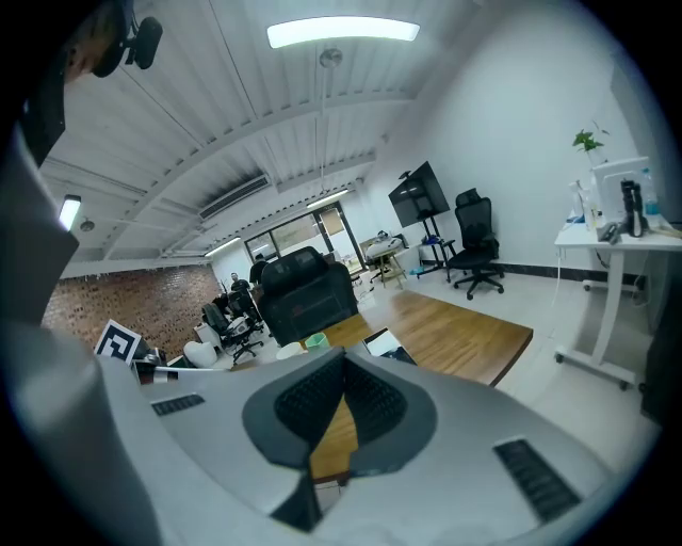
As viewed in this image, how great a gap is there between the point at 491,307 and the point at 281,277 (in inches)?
68.73

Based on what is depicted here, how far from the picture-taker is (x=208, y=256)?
3871mm

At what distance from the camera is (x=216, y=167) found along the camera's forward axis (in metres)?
1.631

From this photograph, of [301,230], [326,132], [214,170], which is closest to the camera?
[214,170]

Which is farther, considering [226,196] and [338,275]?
[226,196]

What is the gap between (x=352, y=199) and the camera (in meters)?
4.111

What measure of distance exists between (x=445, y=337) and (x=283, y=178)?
3.449 meters

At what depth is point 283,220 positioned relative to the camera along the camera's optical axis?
4.040m

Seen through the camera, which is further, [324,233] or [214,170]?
[324,233]

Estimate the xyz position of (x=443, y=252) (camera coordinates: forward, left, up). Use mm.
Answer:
(2142, -1485, 295)

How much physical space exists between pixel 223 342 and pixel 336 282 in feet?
8.376

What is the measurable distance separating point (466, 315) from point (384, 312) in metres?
0.316

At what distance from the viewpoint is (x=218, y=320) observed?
2184 millimetres

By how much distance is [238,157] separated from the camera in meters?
1.673

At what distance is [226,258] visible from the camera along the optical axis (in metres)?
4.022

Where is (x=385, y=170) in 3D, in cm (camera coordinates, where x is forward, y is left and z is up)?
(292.4, -86.4, 209.0)

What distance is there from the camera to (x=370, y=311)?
0.704 metres

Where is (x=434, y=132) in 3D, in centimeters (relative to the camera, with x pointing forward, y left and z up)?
(149.9, -115.7, 176.9)

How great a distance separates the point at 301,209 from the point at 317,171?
1299mm

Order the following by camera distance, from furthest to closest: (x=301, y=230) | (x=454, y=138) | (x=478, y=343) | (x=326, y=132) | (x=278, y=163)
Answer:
(x=301, y=230) → (x=278, y=163) → (x=326, y=132) → (x=454, y=138) → (x=478, y=343)

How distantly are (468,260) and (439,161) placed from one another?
53.97 inches

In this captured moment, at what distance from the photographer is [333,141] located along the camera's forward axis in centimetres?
221.0

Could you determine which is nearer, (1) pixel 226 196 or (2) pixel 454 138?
(2) pixel 454 138
